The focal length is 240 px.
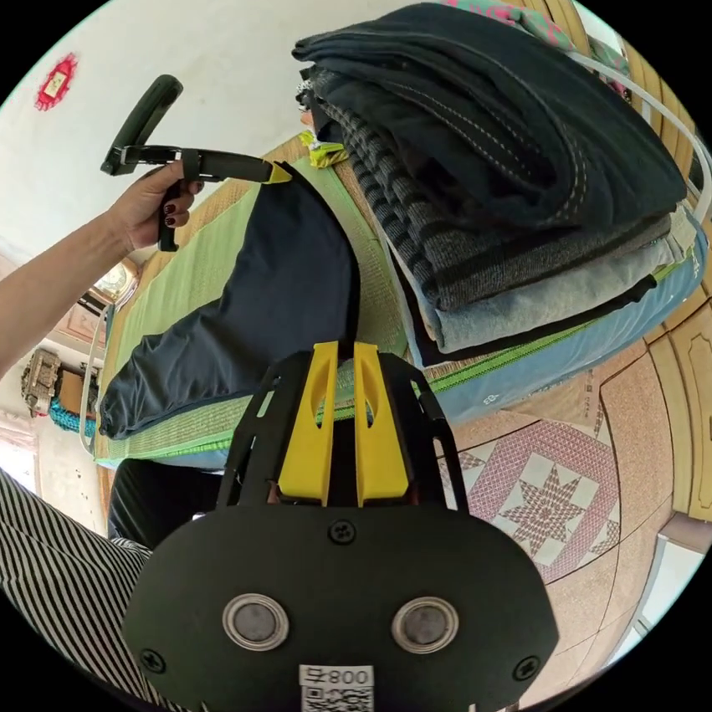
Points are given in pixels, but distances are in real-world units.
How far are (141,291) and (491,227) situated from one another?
1.38 m

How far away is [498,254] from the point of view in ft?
0.39

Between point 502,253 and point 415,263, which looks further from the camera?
point 415,263

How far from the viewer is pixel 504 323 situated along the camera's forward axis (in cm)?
18.1

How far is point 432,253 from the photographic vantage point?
13.1cm

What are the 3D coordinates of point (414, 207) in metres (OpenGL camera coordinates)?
(0.039, 0.096, -0.132)

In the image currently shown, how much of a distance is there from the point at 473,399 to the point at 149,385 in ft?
2.79

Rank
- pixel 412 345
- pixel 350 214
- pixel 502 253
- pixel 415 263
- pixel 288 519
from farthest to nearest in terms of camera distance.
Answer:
1. pixel 350 214
2. pixel 412 345
3. pixel 415 263
4. pixel 502 253
5. pixel 288 519

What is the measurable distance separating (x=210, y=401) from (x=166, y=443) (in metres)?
0.22

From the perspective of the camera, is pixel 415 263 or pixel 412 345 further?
pixel 412 345

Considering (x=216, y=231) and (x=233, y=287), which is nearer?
(x=233, y=287)

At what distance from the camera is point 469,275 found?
129 mm

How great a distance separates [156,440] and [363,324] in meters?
0.64

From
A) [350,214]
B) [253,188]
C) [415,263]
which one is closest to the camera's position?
[415,263]

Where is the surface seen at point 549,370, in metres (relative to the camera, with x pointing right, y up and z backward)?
(0.302, -0.023, -0.298)

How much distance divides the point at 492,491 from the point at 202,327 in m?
1.18

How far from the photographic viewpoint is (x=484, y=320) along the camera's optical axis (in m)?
0.18

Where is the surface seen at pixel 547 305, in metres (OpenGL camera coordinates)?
(0.177, 0.045, -0.173)

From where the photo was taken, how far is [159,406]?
20.07 inches

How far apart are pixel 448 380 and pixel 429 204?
22.0 cm

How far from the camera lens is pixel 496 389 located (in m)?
0.32

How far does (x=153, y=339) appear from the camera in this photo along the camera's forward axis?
1.984ft

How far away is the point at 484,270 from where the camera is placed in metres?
0.13
